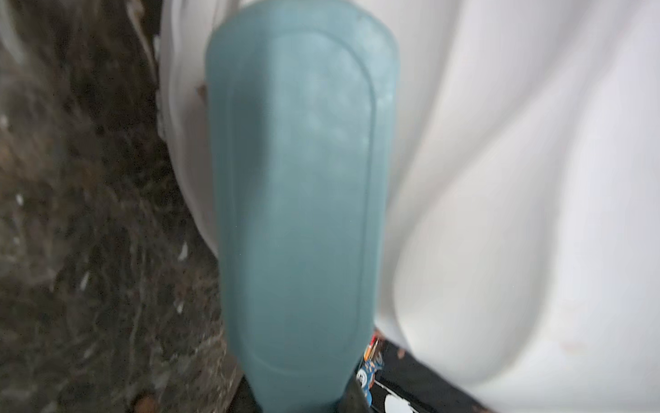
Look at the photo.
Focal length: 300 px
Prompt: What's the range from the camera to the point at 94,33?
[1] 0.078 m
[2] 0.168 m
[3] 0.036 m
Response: 1

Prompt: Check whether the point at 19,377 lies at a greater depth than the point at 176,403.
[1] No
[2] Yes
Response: 1

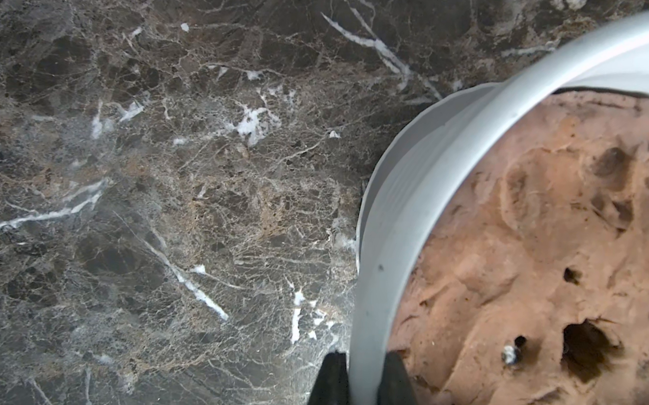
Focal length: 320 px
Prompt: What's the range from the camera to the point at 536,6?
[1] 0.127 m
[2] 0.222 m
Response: 2

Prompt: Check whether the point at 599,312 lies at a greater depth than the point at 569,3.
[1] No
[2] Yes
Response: 1

